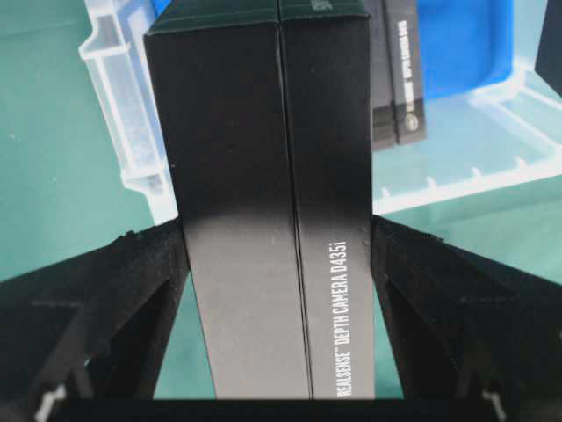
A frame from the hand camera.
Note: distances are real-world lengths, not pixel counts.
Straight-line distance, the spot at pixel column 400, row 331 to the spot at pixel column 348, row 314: thirty-two millimetres.
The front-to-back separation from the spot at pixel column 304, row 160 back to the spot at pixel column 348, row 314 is twenty-five millimetres.
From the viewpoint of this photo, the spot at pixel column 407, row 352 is one hundred thirty millimetres away.
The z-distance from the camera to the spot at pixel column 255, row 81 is one hundred twenty-eight millimetres.
